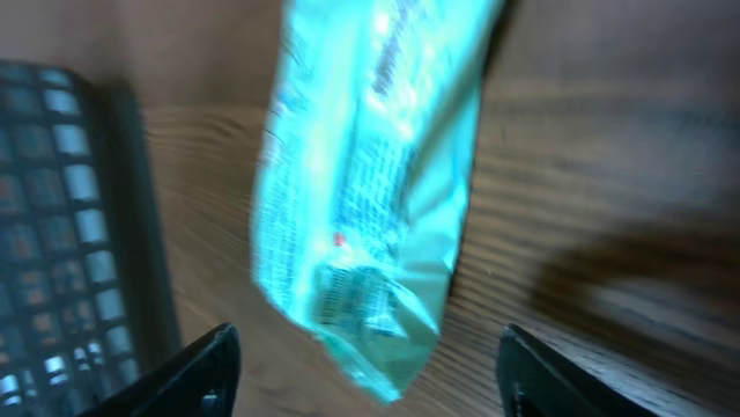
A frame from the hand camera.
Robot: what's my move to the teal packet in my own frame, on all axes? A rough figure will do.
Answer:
1 mm to the left, 32 mm up and 28 mm forward.
